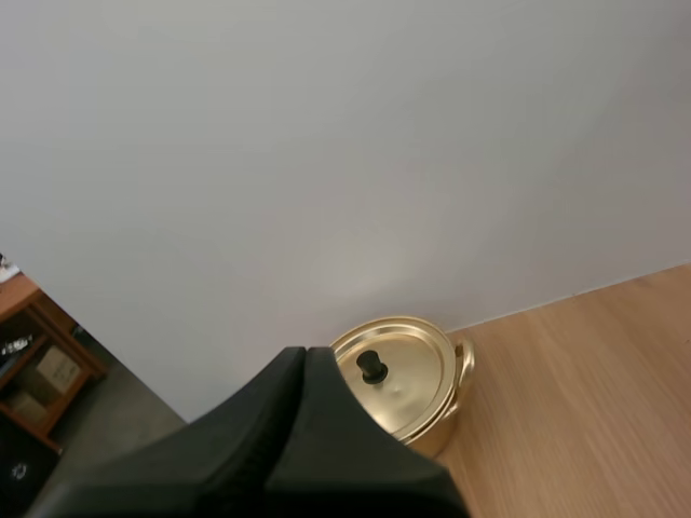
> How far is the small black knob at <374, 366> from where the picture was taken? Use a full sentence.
The range from the camera to the small black knob at <374, 366> is 16.6 inches.
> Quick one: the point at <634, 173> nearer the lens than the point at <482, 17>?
no
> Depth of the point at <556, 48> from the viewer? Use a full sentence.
The z-distance from the camera to the point at <556, 48> is 14.2 inches.
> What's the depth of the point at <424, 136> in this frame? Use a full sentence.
Judging by eye, the point at <424, 136> is 16.0 inches from the camera.
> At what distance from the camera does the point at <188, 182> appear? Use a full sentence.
The point at <188, 182> lies at roughly 17.1 inches from the camera.
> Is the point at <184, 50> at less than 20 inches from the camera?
yes
